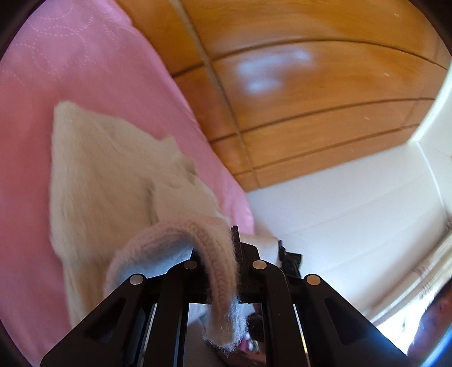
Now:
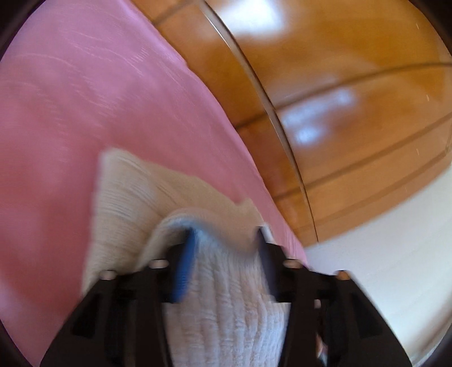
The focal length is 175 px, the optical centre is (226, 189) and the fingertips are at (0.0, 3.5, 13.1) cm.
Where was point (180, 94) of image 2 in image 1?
[118, 52]
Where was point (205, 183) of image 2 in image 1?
[130, 122]
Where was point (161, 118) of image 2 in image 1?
[97, 75]
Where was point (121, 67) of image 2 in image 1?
[69, 39]
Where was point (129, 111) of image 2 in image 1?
[73, 73]
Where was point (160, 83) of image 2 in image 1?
[100, 46]
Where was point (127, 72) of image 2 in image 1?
[73, 42]
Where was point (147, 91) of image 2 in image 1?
[88, 55]
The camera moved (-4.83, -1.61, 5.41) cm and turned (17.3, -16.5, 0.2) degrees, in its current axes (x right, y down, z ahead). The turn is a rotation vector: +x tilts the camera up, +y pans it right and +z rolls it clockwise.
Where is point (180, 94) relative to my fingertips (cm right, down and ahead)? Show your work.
Match in image 1: (118, 52)
Lens distortion: too large to triangulate
Depth by eye ≈ 24.7 cm
Right of the camera ≈ -7.4 cm
Down from the camera ≈ -15.5 cm
From the fingertips = (right, down, depth) − fingertips = (-7.4, -15.5, 24.7) − (0.0, 3.5, 13.1) = (-7.4, -19.0, 11.6) cm
Between the fingers? no
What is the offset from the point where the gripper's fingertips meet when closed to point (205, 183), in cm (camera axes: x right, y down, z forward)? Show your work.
Match in image 1: (130, 122)
Lens distortion: too large to triangulate
Depth by eye ≈ 21.8 cm
Right of the camera = (x − centre x) × depth ÷ focal length = (205 − 226) × 21.8 ÷ 175 = -2.6 cm
Down from the camera = (y − centre y) × depth ÷ focal length = (183 − 189) × 21.8 ÷ 175 = -0.7 cm
From the fingertips = (right, down, depth) − fingertips = (-2.6, -0.7, 21.8) − (0.0, 3.5, 13.1) = (-2.6, -4.2, 8.7) cm
Between the fingers? no
